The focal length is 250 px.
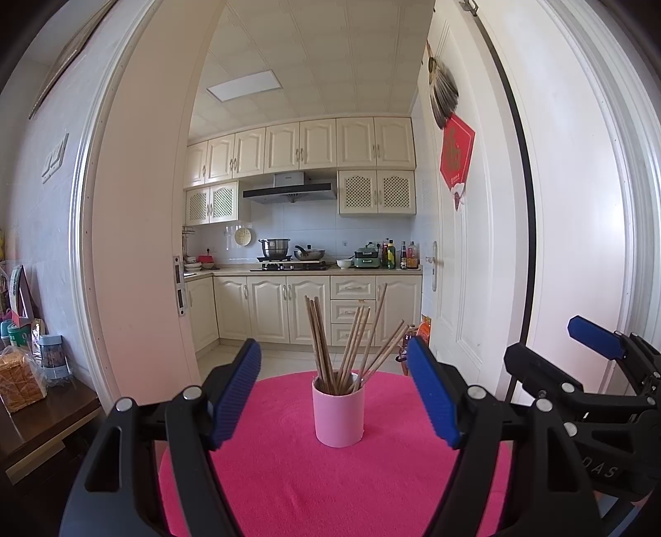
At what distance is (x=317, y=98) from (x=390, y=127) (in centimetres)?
78.2

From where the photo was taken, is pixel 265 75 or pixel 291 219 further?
pixel 291 219

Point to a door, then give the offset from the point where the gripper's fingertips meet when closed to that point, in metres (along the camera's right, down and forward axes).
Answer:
(455, 269), offset (0.486, -0.064, 0.802)

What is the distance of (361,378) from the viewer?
37.5 centimetres

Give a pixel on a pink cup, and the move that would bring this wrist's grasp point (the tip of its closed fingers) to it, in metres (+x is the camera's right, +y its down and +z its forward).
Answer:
[339,411], offset (0.009, 0.164, 0.206)

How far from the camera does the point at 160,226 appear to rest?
45.0 cm

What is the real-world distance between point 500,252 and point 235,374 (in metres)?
0.650

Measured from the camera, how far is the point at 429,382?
9.1 centimetres

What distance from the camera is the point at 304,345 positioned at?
7.953ft

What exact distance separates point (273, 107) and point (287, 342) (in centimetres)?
233.4

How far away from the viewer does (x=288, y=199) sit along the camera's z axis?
2.598m

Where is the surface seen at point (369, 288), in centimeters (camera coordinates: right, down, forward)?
(32.5, 10.9, 225.6)

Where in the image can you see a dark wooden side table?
[46,417]

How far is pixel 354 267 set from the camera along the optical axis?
2438mm

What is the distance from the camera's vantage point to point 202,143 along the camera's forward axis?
245.5 centimetres

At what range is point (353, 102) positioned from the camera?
6.526ft

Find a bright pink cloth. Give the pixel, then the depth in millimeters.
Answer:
(331, 488), 256 millimeters

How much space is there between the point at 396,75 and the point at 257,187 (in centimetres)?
189.1

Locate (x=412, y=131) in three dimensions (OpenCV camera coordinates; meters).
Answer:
(0.800, -1.455, 2.162)

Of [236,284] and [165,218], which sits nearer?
[165,218]

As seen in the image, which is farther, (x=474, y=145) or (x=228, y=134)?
(x=228, y=134)

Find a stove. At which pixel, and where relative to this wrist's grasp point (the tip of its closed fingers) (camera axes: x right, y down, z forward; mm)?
(289, 264), offset (-431, -148, 2383)
